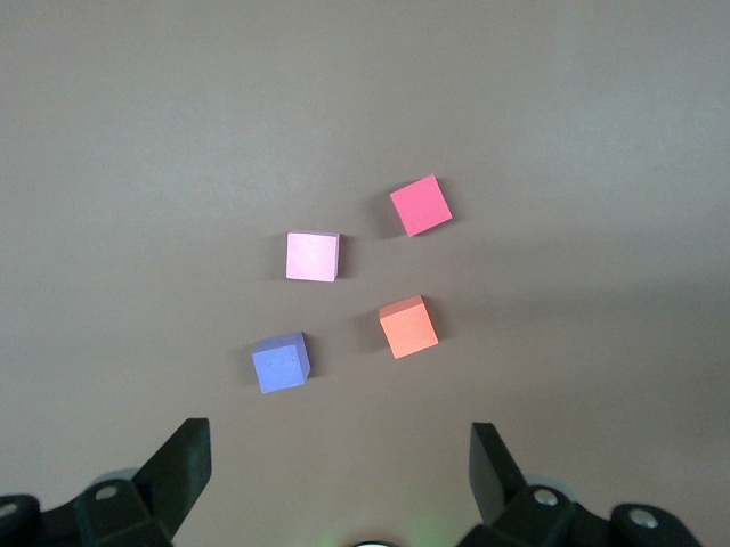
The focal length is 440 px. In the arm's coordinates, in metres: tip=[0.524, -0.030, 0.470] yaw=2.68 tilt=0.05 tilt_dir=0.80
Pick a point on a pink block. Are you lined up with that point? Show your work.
Pink block: pixel (419, 202)
Where the gripper would land: (367, 276)
Offset right in the image ≈ 0.069 m
Offset up in the image ≈ 0.101 m
Image right, in the arm's axes = (cos(yaw), sin(yaw)) = (cos(2.68), sin(2.68)) = (-0.895, 0.445)
Image up, in the arm's axes = (-sin(yaw), cos(yaw)) = (-0.445, -0.895)
Move = offset right × image right + offset up × image up = 0.069 × (-0.895, 0.445) + 0.101 × (-0.445, -0.895) = (-0.107, -0.060) m
Goal = tip + move = (0.524, -0.030) + (-0.107, -0.060) = (0.417, -0.090) m
Length of the move = √((-0.107)² + (-0.060)²) = 0.123 m
Lined up (within 0.02 m)? 0.123 ≥ 0.02, so no
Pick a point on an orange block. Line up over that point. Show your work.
Orange block: pixel (404, 319)
Where the gripper would land: (367, 276)
Offset right in the image ≈ 0.050 m
Offset up in the image ≈ -0.051 m
Image right, in the arm's axes = (cos(yaw), sin(yaw)) = (cos(2.68), sin(2.68)) = (-0.895, 0.445)
Image up, in the arm's axes = (-sin(yaw), cos(yaw)) = (-0.445, -0.895)
Move = offset right × image right + offset up × image up = 0.050 × (-0.895, 0.445) + (-0.051) × (-0.445, -0.895) = (-0.022, 0.068) m
Goal = tip + move = (0.524, -0.030) + (-0.022, 0.068) = (0.502, 0.038) m
Length of the move = √((-0.022)² + 0.068²) = 0.071 m
Lined up to begin with (within 0.02 m)? 0.071 ≥ 0.02, so no
